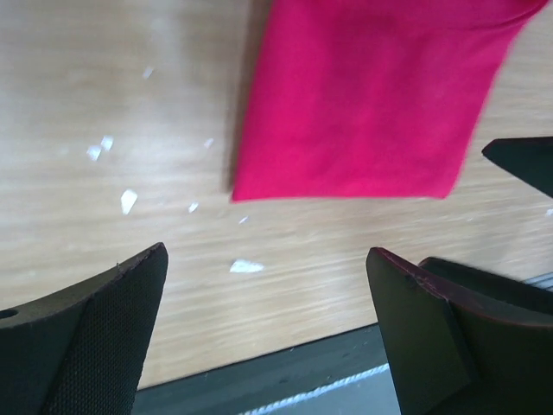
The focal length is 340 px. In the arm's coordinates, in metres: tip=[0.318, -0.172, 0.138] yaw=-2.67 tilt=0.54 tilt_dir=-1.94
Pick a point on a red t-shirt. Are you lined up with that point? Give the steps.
Red t-shirt: at (369, 90)
Going straight down, the gripper lands at: (202, 156)
Error right in the image ≈ 0.123 m
Error up in the image ≈ 0.041 m
Image right, in the arm's axes = (cos(yaw), sin(yaw)) = (cos(-2.67), sin(-2.67)) = (-0.891, -0.454)
Image up, in the arm's axes = (-sin(yaw), cos(yaw)) = (0.454, -0.891)
Move = error right × image right + error up × image up = 0.123 × (-0.891, -0.454) + 0.041 × (0.454, -0.891) = (-0.091, -0.092) m
Target = tip + move = (0.318, -0.172) + (-0.091, -0.092) = (0.227, -0.264) m
Length of the move = √((-0.091)² + (-0.092)²) = 0.129 m
Lined up (within 0.02 m)? 0.129 ≥ 0.02, so no
